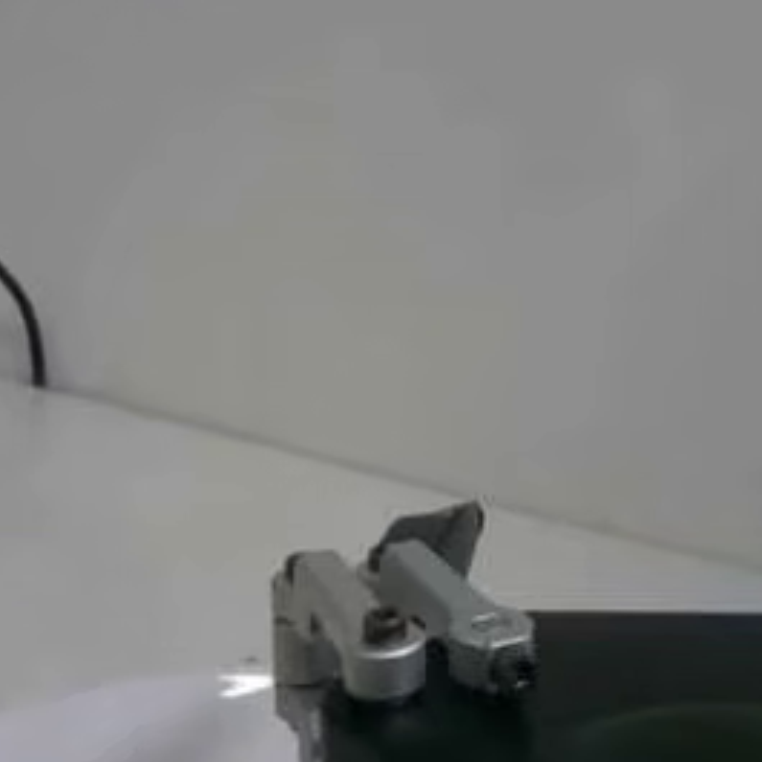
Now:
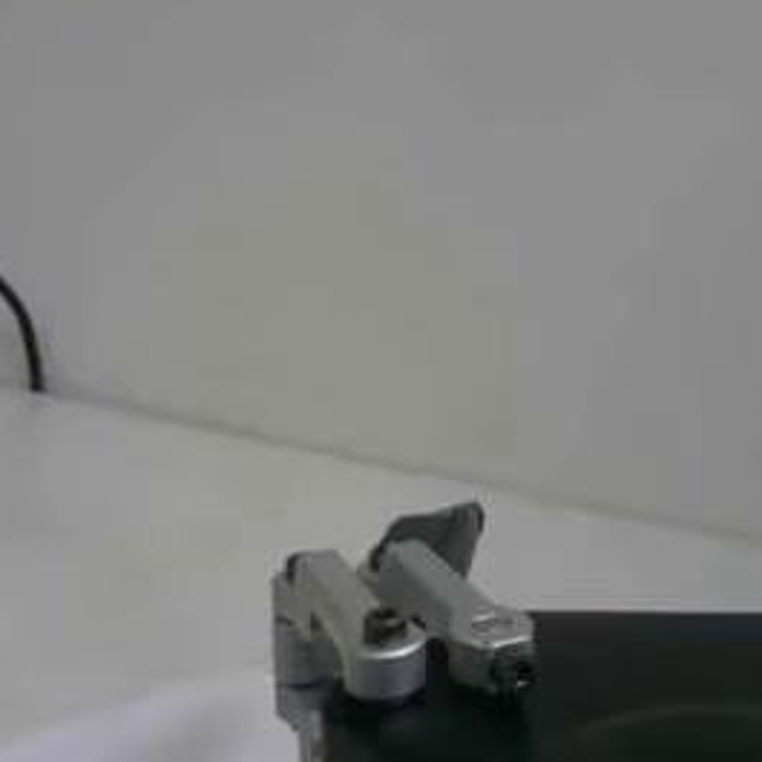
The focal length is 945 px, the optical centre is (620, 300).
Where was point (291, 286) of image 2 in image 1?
[290, 285]
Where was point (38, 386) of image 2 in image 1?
[40, 382]
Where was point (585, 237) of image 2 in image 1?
[583, 240]
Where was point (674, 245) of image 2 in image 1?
[673, 251]
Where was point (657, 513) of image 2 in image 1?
[651, 524]
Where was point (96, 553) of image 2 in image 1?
[79, 544]
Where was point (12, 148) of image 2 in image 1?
[21, 142]
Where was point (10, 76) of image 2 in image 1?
[21, 71]
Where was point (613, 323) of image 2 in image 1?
[611, 329]
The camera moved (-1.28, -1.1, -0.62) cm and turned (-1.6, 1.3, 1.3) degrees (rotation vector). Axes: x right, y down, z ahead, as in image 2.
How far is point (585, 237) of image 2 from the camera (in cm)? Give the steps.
Same point in image 1: (583, 240)
Lens distortion: small
With the camera's turn undone = (583, 240) rotated by (1.6, -1.3, -1.3) degrees = (560, 214)
Disparity in x = 560 − 585 = -25 px
Pixels from centre = 560 − 620 = -60 px
Depth = (focal length × move right − pixels from centre × move ahead) / disparity = (945 × (-1.28) − (-60) × (-0.62)) / (-25) = (-1209.6 − 37.2) / (-25) = -1246.8 / (-25) = 49.9 cm
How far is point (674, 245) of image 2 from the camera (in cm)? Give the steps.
Same point in image 1: (673, 251)
Lens distortion: small
With the camera's turn undone = (673, 251) rotated by (1.6, -1.3, -1.3) degrees = (650, 224)
Disparity in x = 650 − 674 = -24 px
Pixels from centre = 650 − 620 = 30 px
Depth = (focal length × move right − pixels from centre × move ahead) / disparity = (945 × (-1.28) − 30 × (-0.62)) / (-24) = (-1209.6 − (-18.6)) / (-24) = -1191 / (-24) = 49.6 cm
